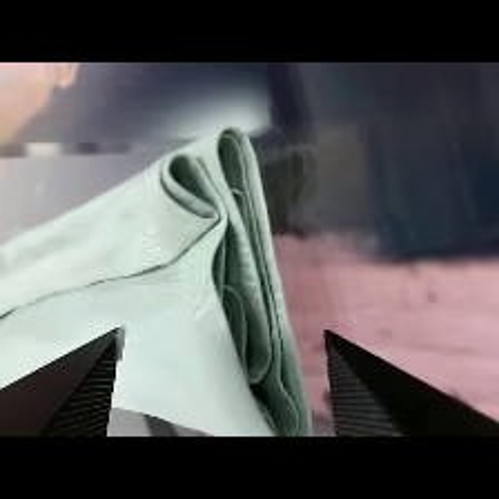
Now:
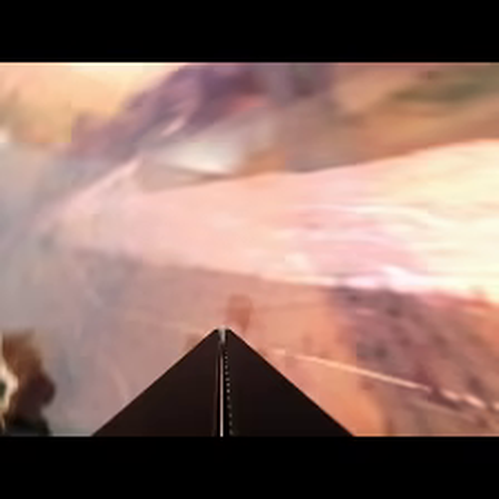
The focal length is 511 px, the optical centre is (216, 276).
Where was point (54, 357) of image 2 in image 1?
out of view
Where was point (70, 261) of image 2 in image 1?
out of view
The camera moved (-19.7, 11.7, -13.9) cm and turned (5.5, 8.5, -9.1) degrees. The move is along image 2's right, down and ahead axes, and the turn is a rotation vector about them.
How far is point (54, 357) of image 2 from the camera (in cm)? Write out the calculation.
Same point in image 1: out of view, so can't triangulate
Depth by eye ≈ 74.9 cm
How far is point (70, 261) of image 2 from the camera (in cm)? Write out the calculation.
Same point in image 1: out of view, so can't triangulate
Depth by eye ≈ 71.5 cm
